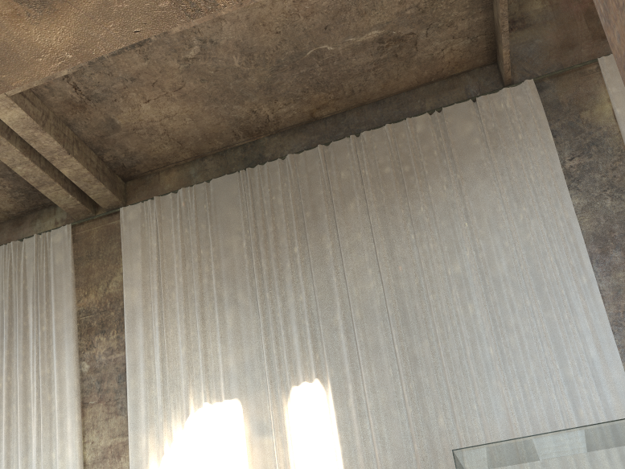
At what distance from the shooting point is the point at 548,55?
12562mm

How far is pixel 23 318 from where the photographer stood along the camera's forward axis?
43.2 ft

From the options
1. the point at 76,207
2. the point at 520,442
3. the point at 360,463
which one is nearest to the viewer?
the point at 360,463

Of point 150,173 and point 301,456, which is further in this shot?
point 150,173

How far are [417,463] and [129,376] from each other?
5.20m

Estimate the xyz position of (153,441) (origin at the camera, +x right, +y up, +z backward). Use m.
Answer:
(-2.65, -3.42, -11.33)

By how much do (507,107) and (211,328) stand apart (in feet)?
19.9

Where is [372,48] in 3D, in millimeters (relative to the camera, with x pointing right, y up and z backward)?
(943, 2941, -12072)

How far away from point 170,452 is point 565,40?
30.9ft

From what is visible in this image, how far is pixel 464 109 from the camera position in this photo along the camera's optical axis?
1240cm

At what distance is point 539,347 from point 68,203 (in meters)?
8.83

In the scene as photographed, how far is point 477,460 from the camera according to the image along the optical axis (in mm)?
51539

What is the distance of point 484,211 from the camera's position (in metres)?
11.4

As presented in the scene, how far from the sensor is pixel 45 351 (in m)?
12.7

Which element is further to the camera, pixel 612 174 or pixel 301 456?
pixel 612 174

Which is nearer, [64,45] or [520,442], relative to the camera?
[64,45]

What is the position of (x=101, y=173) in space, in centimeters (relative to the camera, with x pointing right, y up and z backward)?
(-391, 112, -1326)

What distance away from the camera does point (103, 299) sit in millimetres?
13045

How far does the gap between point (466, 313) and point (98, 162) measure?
721cm

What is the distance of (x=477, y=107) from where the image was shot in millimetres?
12411

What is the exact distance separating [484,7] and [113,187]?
7137 millimetres

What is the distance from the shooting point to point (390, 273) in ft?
37.6

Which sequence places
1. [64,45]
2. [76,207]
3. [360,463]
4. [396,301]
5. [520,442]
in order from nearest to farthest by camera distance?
[64,45], [360,463], [396,301], [76,207], [520,442]
